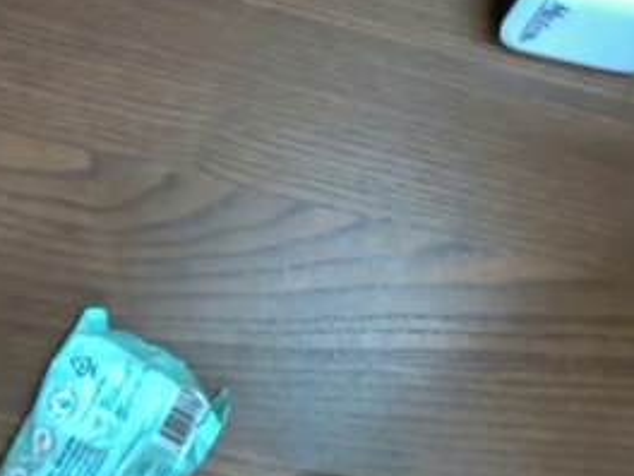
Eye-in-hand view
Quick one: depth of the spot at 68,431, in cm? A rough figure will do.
32 cm
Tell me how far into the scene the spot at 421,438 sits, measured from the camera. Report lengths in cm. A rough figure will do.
37 cm
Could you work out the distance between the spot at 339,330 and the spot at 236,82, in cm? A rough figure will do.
13 cm
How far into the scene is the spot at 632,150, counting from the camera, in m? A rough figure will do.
0.41 m
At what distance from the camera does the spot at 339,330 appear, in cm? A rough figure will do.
37 cm
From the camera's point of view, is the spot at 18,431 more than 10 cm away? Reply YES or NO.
YES
